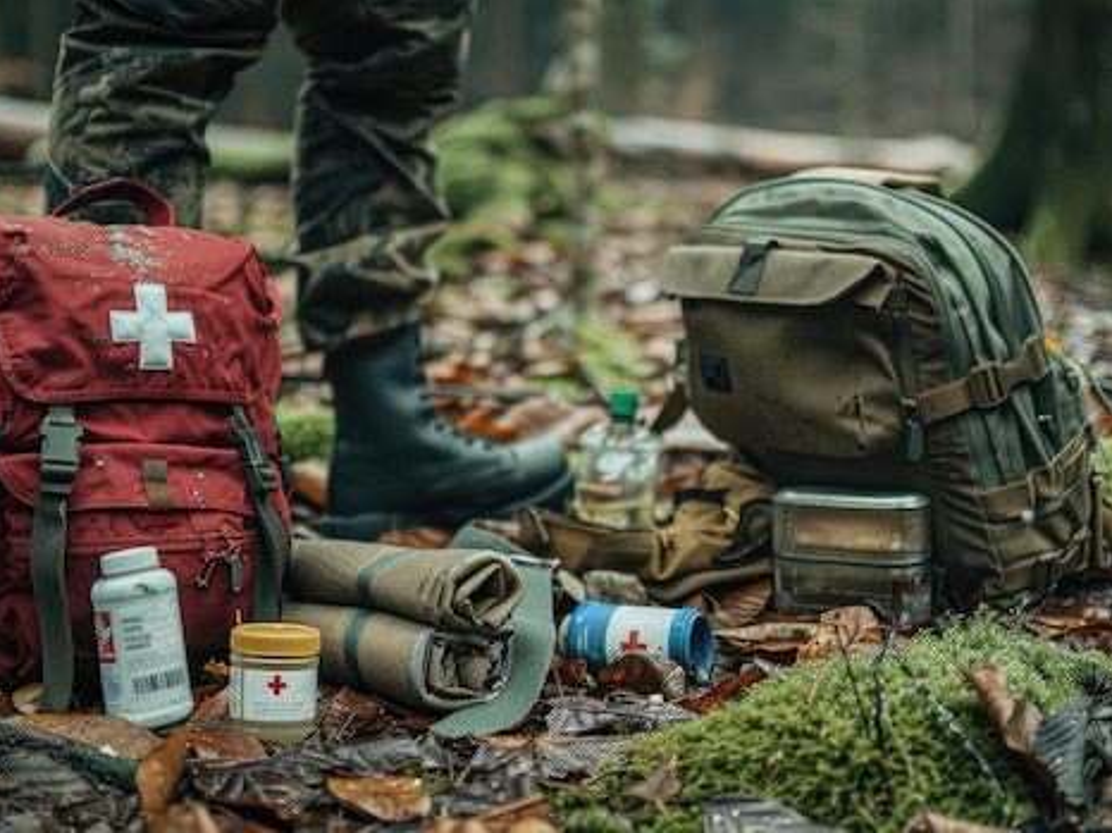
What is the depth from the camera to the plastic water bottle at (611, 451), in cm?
395.3
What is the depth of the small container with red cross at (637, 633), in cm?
274.0
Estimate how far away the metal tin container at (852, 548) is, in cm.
307.8
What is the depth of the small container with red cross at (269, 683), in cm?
231.2
